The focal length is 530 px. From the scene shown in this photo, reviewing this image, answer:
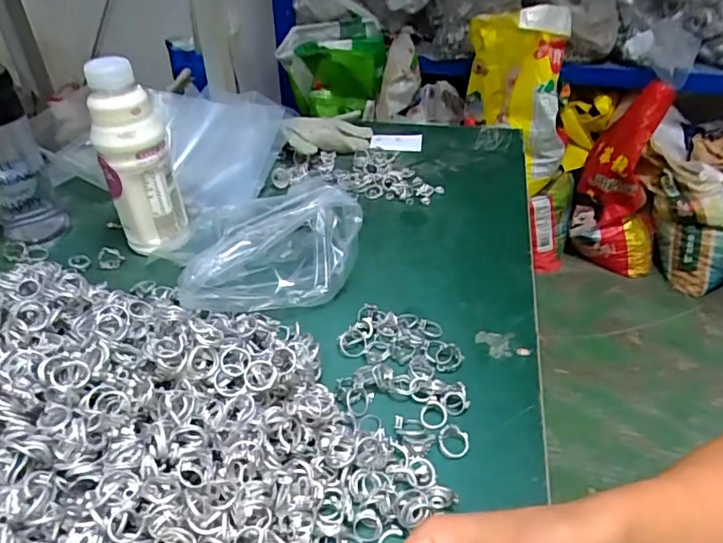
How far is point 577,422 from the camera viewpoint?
1265 mm

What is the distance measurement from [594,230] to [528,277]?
4.313 feet

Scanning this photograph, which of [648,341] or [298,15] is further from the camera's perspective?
[298,15]

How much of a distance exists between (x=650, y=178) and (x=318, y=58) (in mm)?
1099

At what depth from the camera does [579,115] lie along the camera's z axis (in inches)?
67.91

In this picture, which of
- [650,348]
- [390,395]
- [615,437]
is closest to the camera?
[390,395]

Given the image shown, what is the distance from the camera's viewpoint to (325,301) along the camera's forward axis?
19.73 inches

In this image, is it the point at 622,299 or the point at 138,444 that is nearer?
the point at 138,444

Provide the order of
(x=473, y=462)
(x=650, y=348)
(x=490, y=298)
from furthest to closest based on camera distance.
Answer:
(x=650, y=348), (x=490, y=298), (x=473, y=462)

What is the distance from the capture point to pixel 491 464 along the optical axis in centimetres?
36.7

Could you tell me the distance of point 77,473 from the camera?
0.290 metres

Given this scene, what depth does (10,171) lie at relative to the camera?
539 mm

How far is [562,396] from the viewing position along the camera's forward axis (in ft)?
4.362

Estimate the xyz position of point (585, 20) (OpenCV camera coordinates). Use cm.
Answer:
(64.1, -71.8, 151.2)

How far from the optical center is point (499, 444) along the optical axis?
381mm

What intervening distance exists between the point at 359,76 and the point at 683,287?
124.1 cm

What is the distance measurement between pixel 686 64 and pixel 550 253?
25.99 inches

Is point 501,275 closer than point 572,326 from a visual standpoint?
Yes

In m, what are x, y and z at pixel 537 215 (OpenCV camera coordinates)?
(0.561, -0.178, 1.685)

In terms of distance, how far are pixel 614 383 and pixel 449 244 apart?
103.4 cm

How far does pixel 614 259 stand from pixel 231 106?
1.440m

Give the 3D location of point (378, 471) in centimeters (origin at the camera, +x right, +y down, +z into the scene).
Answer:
(1.1, 13.6, 36.0)

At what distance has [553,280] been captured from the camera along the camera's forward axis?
173.7cm
